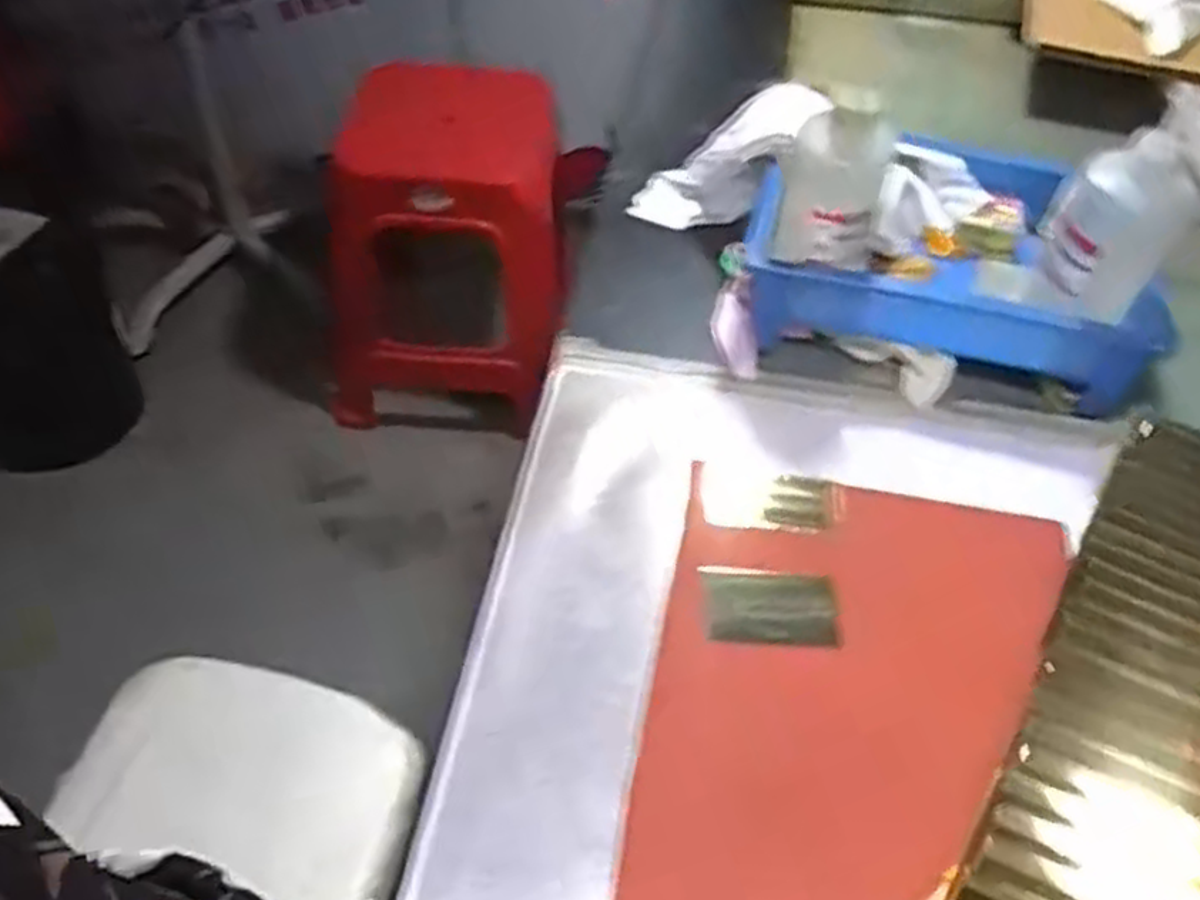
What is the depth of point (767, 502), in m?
0.700
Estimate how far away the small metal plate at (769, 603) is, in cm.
63.6
